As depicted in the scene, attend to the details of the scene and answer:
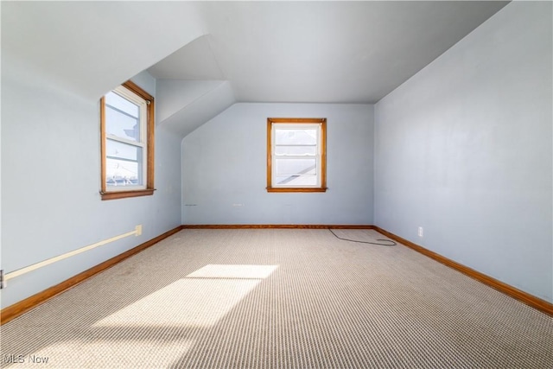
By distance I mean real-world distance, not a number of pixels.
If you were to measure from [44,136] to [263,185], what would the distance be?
295 cm

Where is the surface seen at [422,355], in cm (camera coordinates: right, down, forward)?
(71, 83, 112)

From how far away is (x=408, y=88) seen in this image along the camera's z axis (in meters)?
3.14

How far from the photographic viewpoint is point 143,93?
9.53ft

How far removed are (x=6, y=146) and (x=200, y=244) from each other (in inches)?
84.6

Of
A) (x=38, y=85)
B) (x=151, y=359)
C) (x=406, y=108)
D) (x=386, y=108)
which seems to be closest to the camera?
(x=151, y=359)

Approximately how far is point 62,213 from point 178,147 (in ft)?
7.89

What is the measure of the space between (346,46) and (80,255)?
3.12m

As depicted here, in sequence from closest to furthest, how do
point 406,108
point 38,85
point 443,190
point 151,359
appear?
point 151,359 < point 38,85 < point 443,190 < point 406,108

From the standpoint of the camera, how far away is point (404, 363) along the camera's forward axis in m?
1.07

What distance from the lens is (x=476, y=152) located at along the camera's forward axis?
2070 mm

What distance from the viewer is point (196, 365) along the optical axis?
1.06 m

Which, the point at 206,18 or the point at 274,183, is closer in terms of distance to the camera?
the point at 206,18

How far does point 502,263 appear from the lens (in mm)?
1822

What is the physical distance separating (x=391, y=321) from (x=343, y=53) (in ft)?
8.13

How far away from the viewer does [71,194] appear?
1868 millimetres

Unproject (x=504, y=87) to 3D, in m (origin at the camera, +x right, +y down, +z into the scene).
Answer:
(1.80, -0.77, 1.82)

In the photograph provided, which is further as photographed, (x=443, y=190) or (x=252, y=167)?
(x=252, y=167)

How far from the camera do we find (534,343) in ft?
3.94

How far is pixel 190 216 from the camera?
4195 mm

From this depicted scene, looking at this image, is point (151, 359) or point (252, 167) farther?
point (252, 167)

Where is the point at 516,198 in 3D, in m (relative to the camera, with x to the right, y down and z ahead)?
(1.79, 0.10, 1.72)

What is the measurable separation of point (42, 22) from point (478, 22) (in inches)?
126
